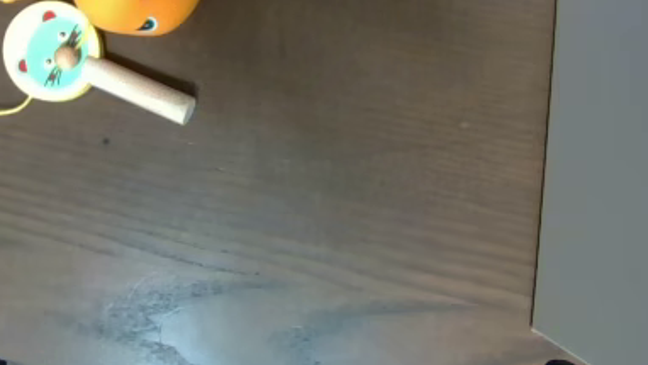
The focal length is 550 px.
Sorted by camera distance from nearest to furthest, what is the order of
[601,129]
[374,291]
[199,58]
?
[601,129] → [199,58] → [374,291]

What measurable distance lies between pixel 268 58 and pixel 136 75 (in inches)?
2.73

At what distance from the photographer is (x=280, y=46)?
0.293 m

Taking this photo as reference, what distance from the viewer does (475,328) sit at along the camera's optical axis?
318 mm

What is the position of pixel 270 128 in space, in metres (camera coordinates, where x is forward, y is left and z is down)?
(0.295, 0.029, -0.029)

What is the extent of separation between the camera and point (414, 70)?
304mm

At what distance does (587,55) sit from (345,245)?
0.500ft

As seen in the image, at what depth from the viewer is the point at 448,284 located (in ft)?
1.029

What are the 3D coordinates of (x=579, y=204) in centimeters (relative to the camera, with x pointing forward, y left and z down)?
(28.0, -12.2, 1.1)

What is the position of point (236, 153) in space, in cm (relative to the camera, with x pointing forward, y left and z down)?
(29.3, 4.7, -1.5)

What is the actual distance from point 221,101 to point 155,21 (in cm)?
6.4

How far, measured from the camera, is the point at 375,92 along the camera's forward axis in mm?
302

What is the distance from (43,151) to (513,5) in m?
0.263

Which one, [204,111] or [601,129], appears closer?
[601,129]

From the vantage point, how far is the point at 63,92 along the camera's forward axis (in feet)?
0.882

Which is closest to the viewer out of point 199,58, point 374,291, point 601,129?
point 601,129

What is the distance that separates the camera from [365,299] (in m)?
0.307

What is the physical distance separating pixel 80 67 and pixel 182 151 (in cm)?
6.7

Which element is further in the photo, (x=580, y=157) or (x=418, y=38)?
(x=418, y=38)

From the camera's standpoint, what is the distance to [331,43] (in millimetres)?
297

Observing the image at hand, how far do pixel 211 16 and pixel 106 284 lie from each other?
0.505 ft

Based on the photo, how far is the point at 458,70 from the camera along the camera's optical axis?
30.7 centimetres

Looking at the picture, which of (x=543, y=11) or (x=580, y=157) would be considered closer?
(x=580, y=157)
